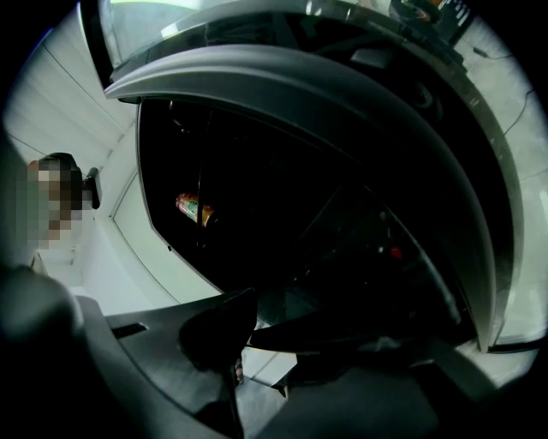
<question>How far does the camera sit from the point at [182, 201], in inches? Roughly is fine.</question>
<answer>11 inches</answer>
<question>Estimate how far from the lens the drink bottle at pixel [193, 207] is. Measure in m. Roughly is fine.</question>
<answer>0.28 metres</answer>
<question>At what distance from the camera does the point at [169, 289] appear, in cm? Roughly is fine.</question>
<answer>84 centimetres</answer>
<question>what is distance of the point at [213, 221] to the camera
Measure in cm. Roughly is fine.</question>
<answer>30 centimetres</answer>
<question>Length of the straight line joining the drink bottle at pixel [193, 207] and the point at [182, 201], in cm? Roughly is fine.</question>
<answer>4 centimetres</answer>
